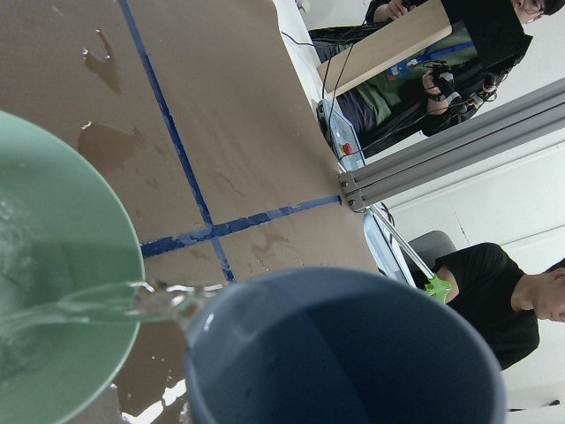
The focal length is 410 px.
Depth of the spot at pixel <258, 317> from the viewer? (in centimetres) Format: JSON

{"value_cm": 13.8}

Estimate depth: the bowl @ <79, 212>. (in centimetres) Format: JSON

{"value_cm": 19.5}

Is it more than 18 cm from the camera to the spot at pixel <224, 170>? Format: JSON

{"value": true}

